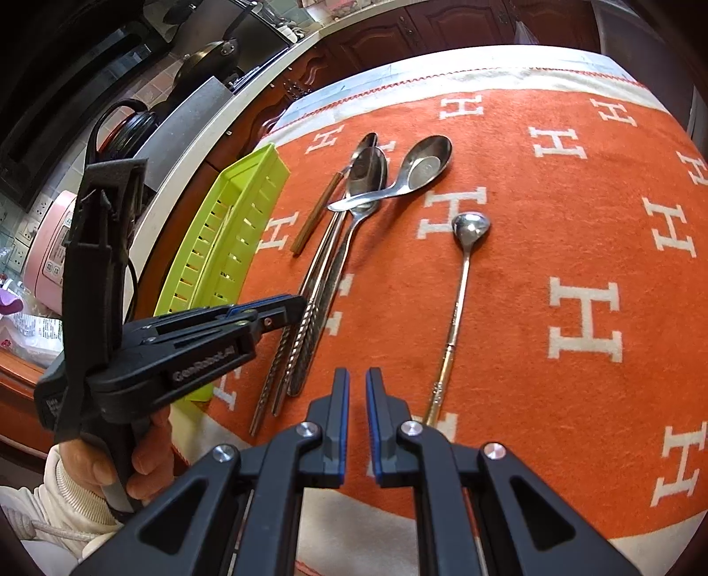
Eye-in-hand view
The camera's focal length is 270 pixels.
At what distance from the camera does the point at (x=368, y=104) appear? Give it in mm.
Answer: 290 mm
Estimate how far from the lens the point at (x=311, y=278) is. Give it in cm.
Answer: 20.5 cm
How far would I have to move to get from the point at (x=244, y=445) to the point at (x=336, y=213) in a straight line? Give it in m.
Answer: 0.204 m
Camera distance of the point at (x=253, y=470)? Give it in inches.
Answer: 2.5 in
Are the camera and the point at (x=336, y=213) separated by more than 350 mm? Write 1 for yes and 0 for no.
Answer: 0
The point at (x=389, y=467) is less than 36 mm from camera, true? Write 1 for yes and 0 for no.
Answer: 0
